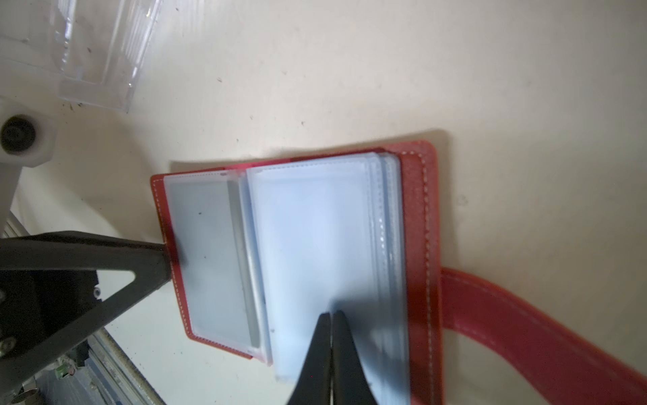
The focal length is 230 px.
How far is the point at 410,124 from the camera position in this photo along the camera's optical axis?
0.074 m

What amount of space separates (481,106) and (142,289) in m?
0.188

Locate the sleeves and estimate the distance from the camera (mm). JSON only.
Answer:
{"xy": [315, 228], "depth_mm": 94}

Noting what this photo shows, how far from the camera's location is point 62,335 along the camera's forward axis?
11.9 cm

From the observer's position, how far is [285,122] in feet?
0.305

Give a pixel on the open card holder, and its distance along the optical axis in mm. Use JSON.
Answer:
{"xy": [422, 216], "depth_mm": 77}

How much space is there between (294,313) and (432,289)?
0.064m

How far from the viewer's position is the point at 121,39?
0.135 m

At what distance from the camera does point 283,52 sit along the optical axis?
8.8cm

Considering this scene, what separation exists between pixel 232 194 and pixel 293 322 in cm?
6.5

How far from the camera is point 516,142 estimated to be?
0.063m

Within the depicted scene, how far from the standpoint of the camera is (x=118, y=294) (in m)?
0.132

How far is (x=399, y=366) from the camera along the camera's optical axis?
8.9cm

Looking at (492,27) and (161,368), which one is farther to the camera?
(161,368)

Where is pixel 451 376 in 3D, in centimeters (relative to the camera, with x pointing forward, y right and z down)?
(8.3, 4.5, 6.0)

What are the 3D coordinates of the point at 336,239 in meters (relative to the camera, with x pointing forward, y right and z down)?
(0.090, 0.003, 0.015)

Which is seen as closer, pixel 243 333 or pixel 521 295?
pixel 521 295

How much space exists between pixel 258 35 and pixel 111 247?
0.137 metres

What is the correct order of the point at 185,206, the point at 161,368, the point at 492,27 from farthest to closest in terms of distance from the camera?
the point at 161,368 > the point at 185,206 > the point at 492,27
